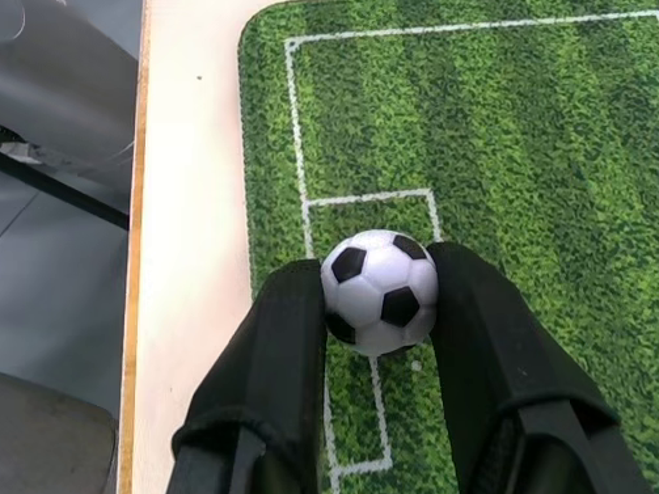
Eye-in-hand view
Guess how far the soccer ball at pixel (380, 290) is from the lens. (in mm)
86

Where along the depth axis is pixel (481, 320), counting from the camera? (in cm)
7.0

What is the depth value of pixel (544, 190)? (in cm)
12.6

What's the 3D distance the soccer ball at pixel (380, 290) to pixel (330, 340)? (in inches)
1.2

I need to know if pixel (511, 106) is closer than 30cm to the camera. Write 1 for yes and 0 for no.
1

